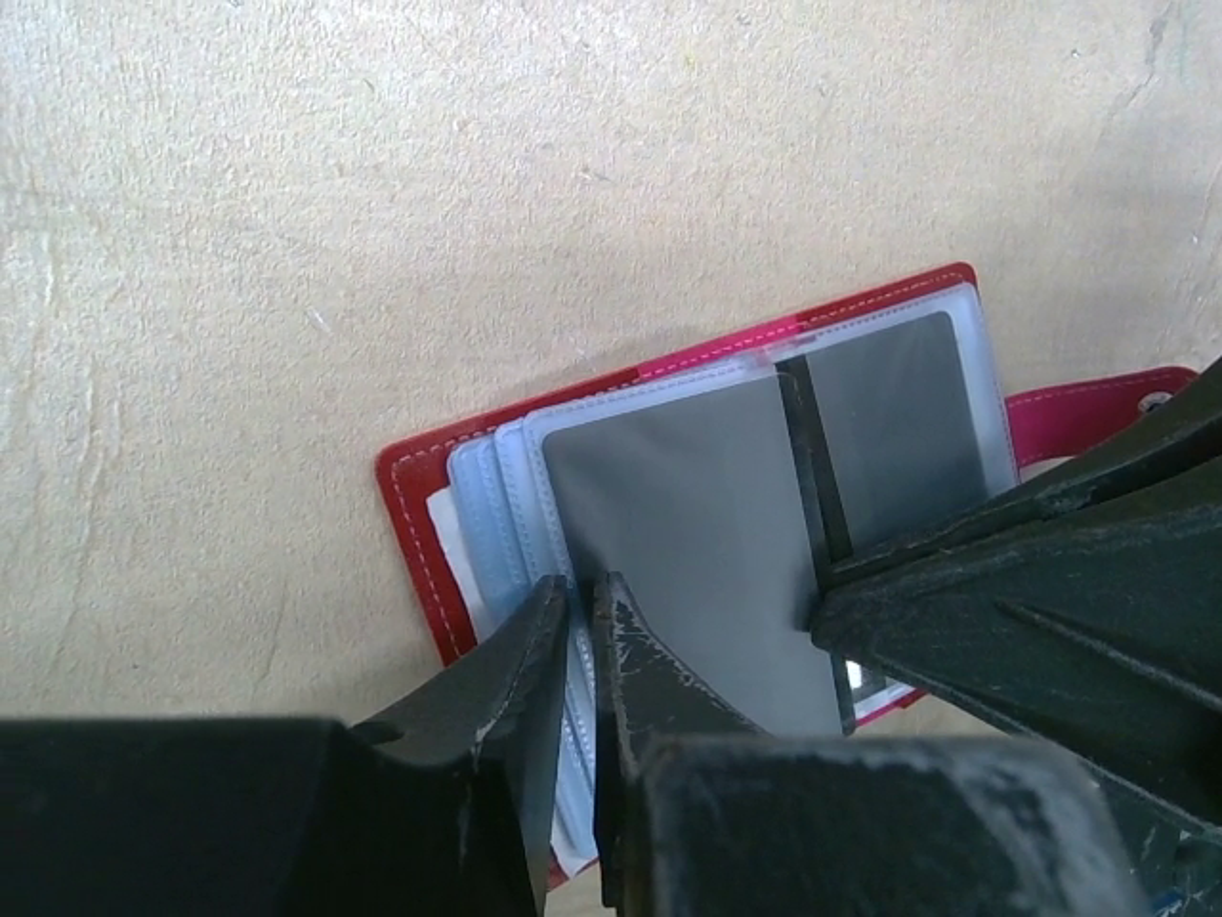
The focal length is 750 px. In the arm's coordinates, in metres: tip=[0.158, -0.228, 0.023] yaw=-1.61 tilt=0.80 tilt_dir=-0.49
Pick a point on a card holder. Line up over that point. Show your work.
Card holder: pixel (430, 501)
Where the gripper would land: (555, 572)
Gap right in the image ≈ -0.027 m
Gap up in the image ≈ 0.018 m
Image right, in the arm's axes = (cos(yaw), sin(yaw)) = (cos(-1.61), sin(-1.61)) = (-0.039, -0.999)
Image up, in the arm's axes = (-sin(yaw), cos(yaw)) = (0.999, -0.039)
Move = gap right × image right + gap up × image up = -0.027 × (-0.039, -0.999) + 0.018 × (0.999, -0.039) = (0.019, 0.026) m
Target = tip + move = (0.158, -0.228) + (0.019, 0.026) = (0.177, -0.202) m
Length of the move = √(0.019² + 0.026²) = 0.032 m
Lined up to begin with (within 0.02 m)? 0.032 ≥ 0.02, so no
